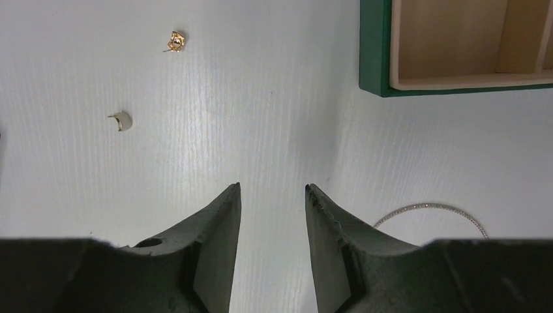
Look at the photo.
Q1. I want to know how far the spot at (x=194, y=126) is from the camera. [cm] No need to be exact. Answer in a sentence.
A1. Measured from the camera, the spot at (x=194, y=126) is 21 cm away.

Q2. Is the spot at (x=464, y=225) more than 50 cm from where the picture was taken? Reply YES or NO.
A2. NO

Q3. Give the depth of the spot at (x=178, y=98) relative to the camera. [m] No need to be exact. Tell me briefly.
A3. The spot at (x=178, y=98) sits 0.20 m from the camera.

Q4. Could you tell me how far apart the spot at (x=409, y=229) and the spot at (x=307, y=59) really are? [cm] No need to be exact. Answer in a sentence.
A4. The vector from the spot at (x=409, y=229) to the spot at (x=307, y=59) has a length of 15 cm.

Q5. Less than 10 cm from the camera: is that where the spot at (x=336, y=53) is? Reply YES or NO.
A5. NO

